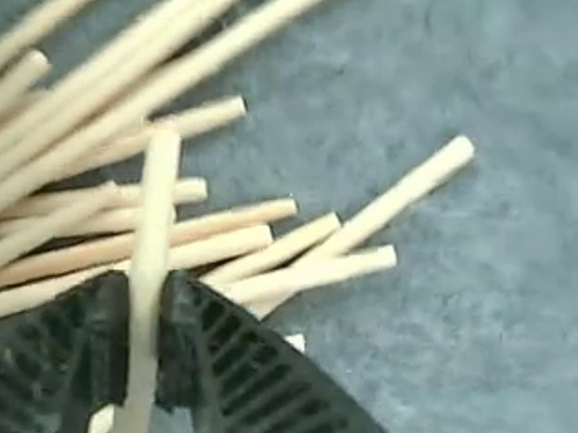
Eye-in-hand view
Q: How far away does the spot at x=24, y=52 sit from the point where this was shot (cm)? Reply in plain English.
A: The spot at x=24, y=52 has a depth from the camera of 20.5 centimetres.
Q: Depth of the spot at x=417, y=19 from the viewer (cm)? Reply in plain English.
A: The distance between the lens and the spot at x=417, y=19 is 20.3 centimetres.
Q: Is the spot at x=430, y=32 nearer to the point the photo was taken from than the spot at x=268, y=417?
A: nope
